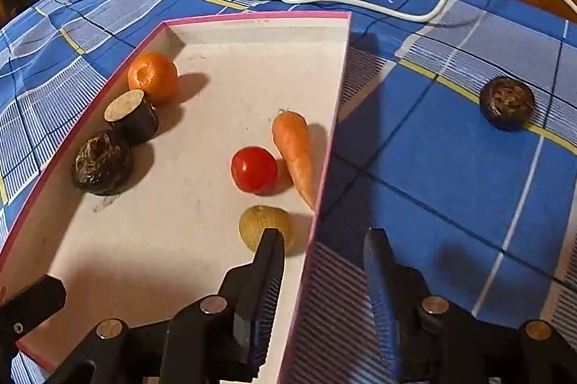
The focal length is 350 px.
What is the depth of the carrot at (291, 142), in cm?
20.9
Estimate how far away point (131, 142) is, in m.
0.225
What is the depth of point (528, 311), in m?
0.144
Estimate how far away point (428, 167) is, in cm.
20.9
